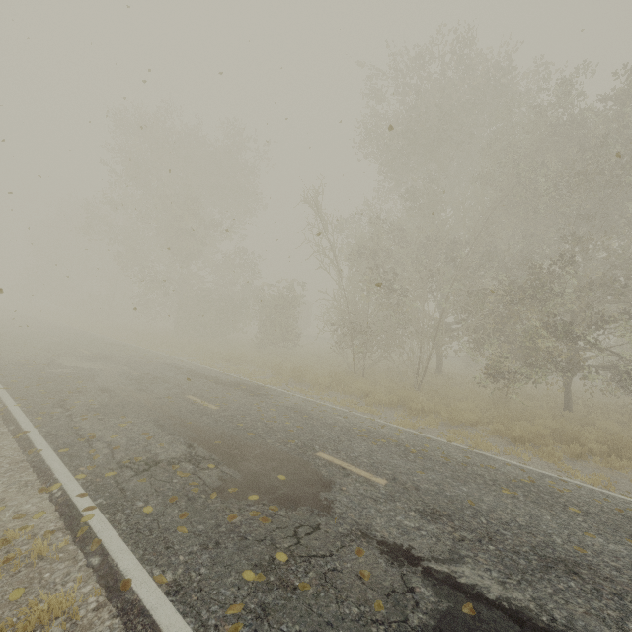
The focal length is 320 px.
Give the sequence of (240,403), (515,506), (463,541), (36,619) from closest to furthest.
(36,619)
(463,541)
(515,506)
(240,403)

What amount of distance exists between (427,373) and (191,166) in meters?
23.4

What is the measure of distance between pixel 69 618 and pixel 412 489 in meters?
4.61

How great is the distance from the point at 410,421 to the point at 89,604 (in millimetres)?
9063

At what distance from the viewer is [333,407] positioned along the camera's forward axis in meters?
10.4

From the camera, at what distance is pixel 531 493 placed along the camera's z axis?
5.77 metres

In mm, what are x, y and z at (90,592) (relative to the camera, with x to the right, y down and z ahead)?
(-2254, 2757, 3156)

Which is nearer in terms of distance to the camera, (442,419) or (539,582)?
(539,582)

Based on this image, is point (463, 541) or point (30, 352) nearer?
point (463, 541)

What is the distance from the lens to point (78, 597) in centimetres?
309

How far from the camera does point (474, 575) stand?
3604 millimetres

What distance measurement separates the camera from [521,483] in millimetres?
6160

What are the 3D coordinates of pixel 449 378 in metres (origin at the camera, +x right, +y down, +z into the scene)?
(7.60, 3.56, 17.95)

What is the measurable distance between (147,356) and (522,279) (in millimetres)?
18921

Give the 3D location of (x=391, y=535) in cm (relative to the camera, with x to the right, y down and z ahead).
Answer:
(99, 287, 413)

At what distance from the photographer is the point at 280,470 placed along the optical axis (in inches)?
219

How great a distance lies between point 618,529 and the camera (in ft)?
16.0

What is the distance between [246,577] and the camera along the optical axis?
3.31m

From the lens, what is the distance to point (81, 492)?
4.54m

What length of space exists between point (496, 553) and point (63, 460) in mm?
6694

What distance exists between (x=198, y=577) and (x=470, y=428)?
9.47 meters

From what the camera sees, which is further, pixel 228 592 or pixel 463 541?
pixel 463 541

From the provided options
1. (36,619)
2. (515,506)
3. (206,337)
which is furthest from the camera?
(206,337)
